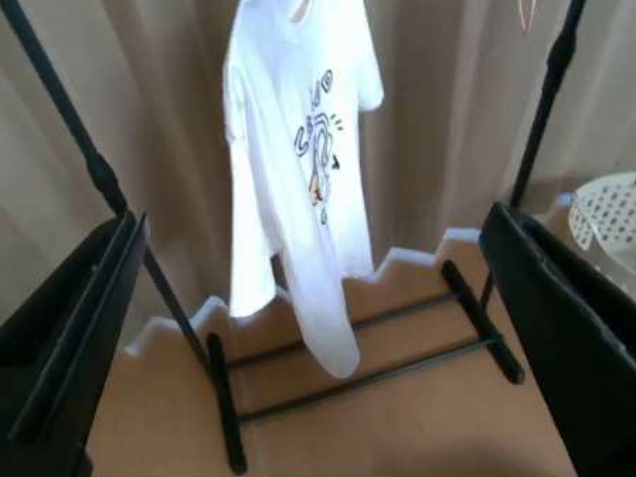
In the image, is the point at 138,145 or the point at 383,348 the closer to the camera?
the point at 138,145

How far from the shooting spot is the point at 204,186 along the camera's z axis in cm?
107.1

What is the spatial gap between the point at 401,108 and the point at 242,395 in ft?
2.85

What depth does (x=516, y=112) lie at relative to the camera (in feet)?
3.86

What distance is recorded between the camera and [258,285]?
1.744ft

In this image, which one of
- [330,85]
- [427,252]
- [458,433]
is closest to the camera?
[330,85]

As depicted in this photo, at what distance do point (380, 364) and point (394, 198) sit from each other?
465mm

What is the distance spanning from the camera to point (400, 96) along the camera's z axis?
109.0 centimetres

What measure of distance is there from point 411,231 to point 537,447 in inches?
25.33

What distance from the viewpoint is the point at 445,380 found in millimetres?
1233

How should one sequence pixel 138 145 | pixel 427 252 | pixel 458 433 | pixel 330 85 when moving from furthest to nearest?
1. pixel 427 252
2. pixel 458 433
3. pixel 138 145
4. pixel 330 85

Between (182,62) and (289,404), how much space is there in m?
0.87

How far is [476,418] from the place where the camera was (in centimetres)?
116.7

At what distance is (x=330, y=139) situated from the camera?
78.1 centimetres

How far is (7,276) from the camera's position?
3.626 ft

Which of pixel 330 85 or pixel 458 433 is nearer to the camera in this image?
pixel 330 85

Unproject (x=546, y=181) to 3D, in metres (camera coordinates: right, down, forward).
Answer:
(0.697, -0.173, 1.458)

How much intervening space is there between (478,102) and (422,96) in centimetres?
16.4

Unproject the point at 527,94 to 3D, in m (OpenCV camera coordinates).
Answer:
(0.501, -0.345, 1.139)

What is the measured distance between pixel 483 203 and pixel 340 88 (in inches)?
32.66

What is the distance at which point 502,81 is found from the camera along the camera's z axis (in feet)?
3.63

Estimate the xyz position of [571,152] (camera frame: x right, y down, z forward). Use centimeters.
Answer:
(73.2, -24.9, 138.3)

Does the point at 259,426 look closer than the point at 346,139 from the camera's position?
No
